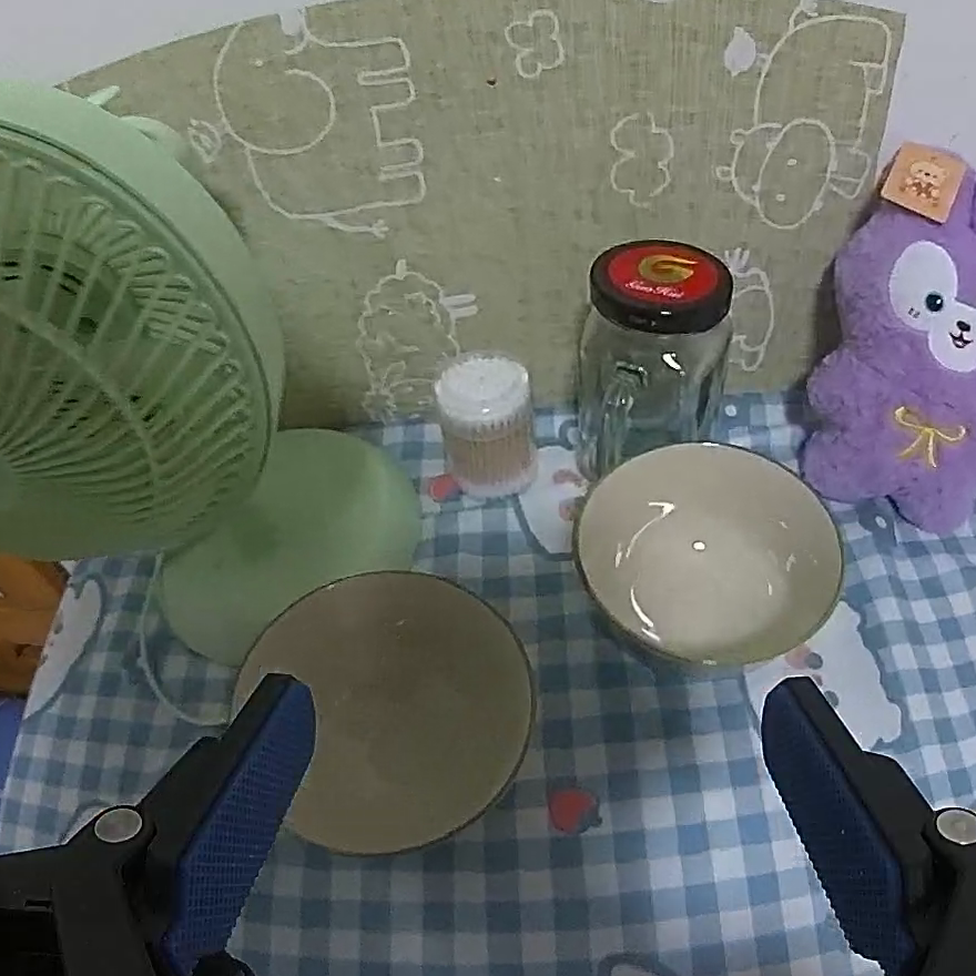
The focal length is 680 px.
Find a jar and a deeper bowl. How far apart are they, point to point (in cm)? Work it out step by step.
Jar: at (654, 362), depth ≈ 32.0 cm
Deeper bowl: at (708, 563), depth ≈ 33.9 cm
Gap in the image plane ≈ 10.3 cm
Depth gap = 33.9 - 32.0 = 1.9 cm
Straight-line distance = sqrt(gap in the image plane^2 + depth gap^2) = sqrt(10.3^2 + 1.9^2) = 10.5 cm
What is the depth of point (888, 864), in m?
0.07
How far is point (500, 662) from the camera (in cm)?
27.5
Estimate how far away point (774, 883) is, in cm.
25.8
